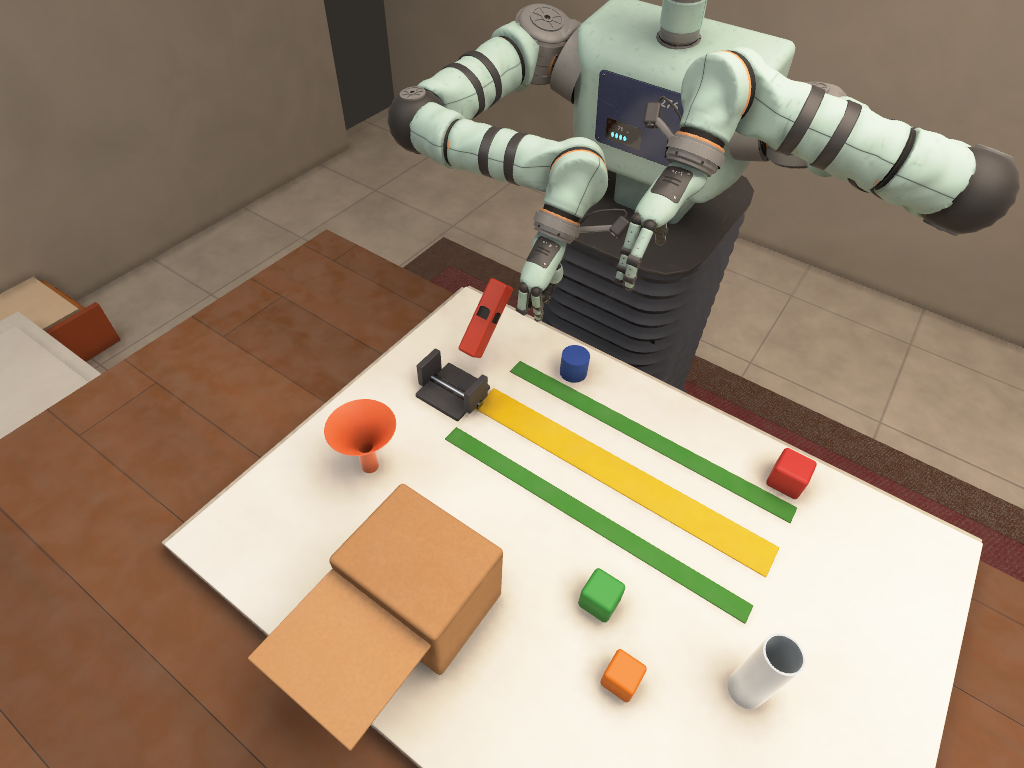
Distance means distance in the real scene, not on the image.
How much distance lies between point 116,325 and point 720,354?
2174 millimetres

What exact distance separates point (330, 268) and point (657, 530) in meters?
0.836

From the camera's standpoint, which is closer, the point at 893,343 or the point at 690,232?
the point at 690,232

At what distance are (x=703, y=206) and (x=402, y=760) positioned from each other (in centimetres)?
108.1

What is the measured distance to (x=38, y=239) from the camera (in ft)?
6.996

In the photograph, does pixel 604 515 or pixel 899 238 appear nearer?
pixel 604 515

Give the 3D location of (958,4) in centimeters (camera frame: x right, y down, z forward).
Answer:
(131.9, -112.1, 185.9)

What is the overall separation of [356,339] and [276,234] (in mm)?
1721

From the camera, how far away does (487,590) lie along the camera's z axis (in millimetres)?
757

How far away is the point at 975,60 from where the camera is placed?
1.915m

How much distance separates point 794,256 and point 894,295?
1.333 feet

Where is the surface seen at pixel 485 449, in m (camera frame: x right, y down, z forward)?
(-0.041, 0.102, 0.983)

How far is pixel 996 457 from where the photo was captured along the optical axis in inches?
78.97

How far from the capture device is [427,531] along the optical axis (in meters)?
0.749

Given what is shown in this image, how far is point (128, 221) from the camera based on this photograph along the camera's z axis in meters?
2.362

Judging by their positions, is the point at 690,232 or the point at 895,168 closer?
the point at 895,168

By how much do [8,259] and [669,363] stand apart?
2165mm

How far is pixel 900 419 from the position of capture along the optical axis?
6.875 feet

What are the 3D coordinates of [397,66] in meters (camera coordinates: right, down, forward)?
(-0.593, -1.645, 3.262)

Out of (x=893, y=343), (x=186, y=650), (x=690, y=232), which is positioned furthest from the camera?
(x=893, y=343)

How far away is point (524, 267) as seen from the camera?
0.856 m

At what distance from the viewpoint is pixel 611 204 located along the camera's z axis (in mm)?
1256

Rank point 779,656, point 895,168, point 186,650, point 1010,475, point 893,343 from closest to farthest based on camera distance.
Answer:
1. point 895,168
2. point 779,656
3. point 186,650
4. point 1010,475
5. point 893,343
